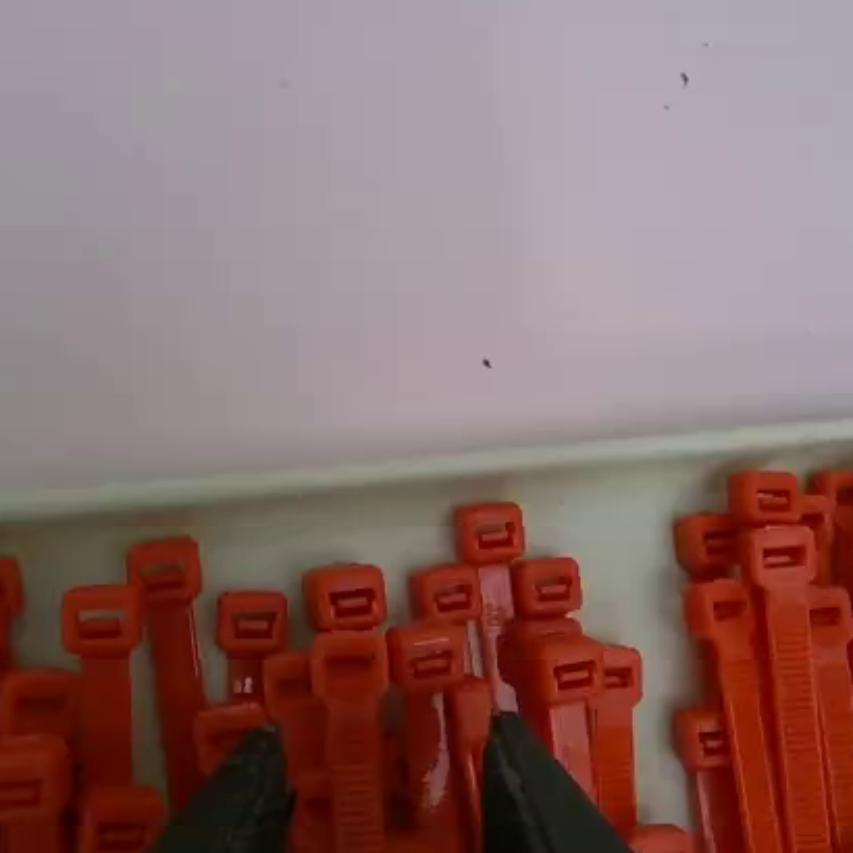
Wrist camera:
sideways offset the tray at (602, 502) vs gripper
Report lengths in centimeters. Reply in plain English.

Just about 3.3 centimeters to the right.

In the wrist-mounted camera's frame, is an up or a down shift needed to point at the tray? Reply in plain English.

Should be up.

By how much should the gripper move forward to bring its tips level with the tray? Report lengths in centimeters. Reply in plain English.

The tray is 3.9 centimeters ahead.

